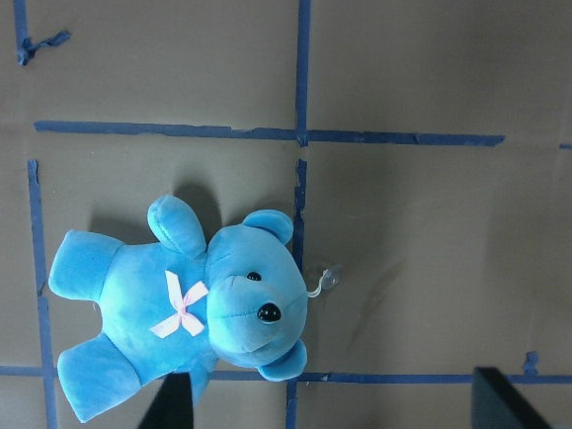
Input: I want to know how far the spot at (263, 289) is from the camera.
a) 0.210m b) 0.980m c) 0.351m d) 0.587m
Output: c) 0.351m
Input: distance from camera to the teddy at (187, 308)?
a) 0.134m b) 0.649m c) 0.384m d) 0.227m
Output: c) 0.384m
Input: What is the distance between the camera and the spot at (544, 148)?
a) 0.417m b) 0.795m c) 0.219m d) 0.115m
Output: a) 0.417m
Input: Guess how far the spot at (80, 129) is from the lens.
a) 0.750m b) 0.124m c) 0.226m d) 0.411m
Output: d) 0.411m
Input: Quick check: how far is the spot at (80, 129) from the teddy at (187, 308)?
a) 0.307m b) 0.186m
Output: b) 0.186m
Input: From where this photo was taken, how far away is the spot at (524, 265)?
a) 0.121m b) 0.439m c) 0.835m d) 0.231m
Output: b) 0.439m
Input: What is the direct line distance between the spot at (366, 249) and the spot at (40, 183)?
a) 0.307m b) 0.611m
Output: a) 0.307m
Input: What is the distance between the spot at (524, 265) and the spot at (219, 135), measured point to point?
a) 0.154m b) 0.314m
Output: b) 0.314m
